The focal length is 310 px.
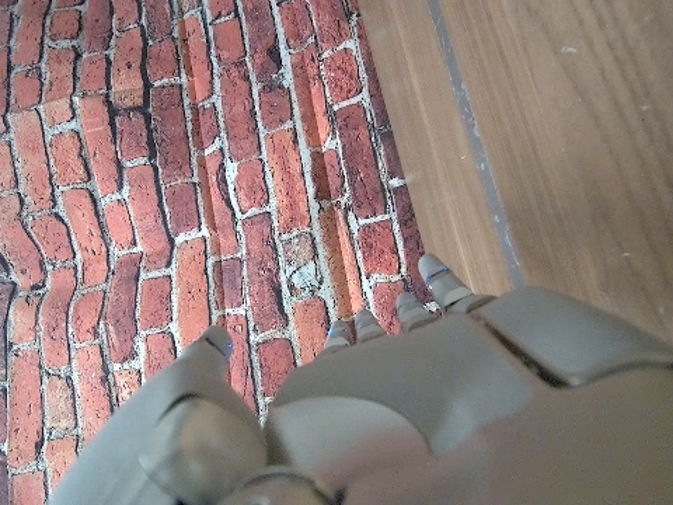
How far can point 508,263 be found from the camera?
23.1 cm

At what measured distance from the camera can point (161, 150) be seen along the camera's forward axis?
0.573 m

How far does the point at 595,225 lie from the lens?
144mm

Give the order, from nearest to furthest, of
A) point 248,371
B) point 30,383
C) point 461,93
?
point 461,93
point 248,371
point 30,383

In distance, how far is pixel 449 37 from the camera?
0.240 meters

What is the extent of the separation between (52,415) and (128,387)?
5.96 inches

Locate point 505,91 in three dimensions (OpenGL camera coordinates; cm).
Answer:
(9.8, 8.6, -18.7)

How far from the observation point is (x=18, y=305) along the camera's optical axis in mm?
576

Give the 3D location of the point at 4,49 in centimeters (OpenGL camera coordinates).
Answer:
(-66.6, 37.3, -62.0)

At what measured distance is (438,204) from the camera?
36.3 centimetres

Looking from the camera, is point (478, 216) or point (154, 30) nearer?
point (478, 216)

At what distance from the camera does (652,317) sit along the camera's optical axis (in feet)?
0.412

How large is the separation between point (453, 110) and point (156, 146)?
535 millimetres

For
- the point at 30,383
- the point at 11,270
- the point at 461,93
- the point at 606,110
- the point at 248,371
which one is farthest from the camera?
the point at 11,270

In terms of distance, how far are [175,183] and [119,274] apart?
186 mm

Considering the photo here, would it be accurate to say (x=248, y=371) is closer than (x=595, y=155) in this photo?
No

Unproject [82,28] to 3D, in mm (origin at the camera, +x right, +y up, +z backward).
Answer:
(-525, 423, -642)

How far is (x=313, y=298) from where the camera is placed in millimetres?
508

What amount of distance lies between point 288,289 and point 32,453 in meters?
0.516

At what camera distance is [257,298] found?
51.6cm

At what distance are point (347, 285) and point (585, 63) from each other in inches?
16.11

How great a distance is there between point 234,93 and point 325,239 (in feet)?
1.026

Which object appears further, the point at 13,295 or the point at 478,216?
the point at 13,295
